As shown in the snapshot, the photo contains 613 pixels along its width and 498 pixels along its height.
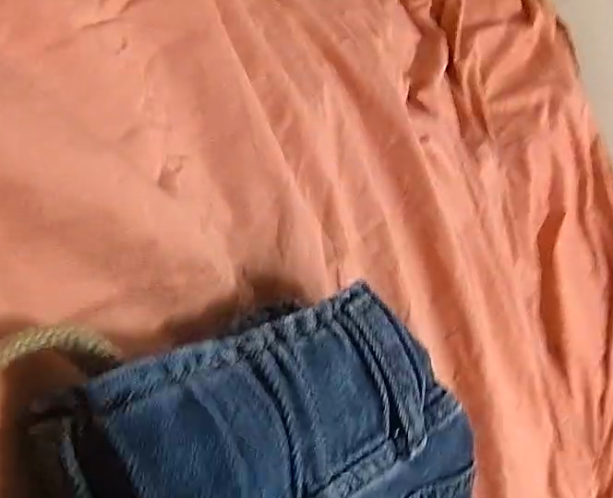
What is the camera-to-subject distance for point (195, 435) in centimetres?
12.8

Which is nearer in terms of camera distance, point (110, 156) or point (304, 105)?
point (110, 156)

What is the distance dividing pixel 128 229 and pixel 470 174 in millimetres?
576

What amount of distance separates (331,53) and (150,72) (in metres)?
0.218

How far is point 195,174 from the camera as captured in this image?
208mm

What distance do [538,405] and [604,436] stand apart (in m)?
0.374

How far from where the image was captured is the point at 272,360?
0.496 ft

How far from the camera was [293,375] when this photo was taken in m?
0.152

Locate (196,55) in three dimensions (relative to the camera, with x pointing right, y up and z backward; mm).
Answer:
(-36, 69, -234)

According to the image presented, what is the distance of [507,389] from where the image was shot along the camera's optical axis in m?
0.630

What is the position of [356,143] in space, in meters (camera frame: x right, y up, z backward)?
(0.029, 0.058, -0.376)

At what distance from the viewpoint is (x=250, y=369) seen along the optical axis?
145 millimetres

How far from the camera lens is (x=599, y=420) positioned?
102.6 centimetres

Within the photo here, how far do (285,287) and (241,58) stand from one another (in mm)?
98

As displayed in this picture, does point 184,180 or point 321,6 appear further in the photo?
point 321,6

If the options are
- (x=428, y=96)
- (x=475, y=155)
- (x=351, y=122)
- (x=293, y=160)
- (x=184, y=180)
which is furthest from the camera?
(x=475, y=155)

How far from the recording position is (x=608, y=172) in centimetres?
101.2

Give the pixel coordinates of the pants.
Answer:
(270, 447)
